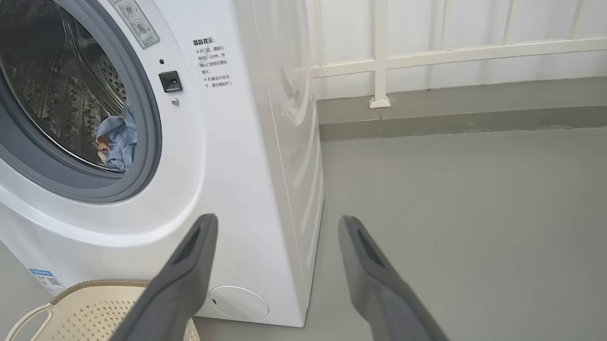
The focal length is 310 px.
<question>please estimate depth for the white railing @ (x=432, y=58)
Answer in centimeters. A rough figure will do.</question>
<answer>roughly 106 centimeters</answer>
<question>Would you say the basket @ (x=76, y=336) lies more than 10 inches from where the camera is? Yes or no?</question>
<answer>yes</answer>
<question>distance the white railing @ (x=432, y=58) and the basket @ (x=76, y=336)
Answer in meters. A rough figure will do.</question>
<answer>roughly 1.20 meters</answer>
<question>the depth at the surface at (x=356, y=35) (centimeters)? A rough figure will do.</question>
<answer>roughly 104 centimeters</answer>
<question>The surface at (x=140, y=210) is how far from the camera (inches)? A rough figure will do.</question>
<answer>roughly 17 inches</answer>
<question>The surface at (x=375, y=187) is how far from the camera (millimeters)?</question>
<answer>roughly 876 millimeters</answer>
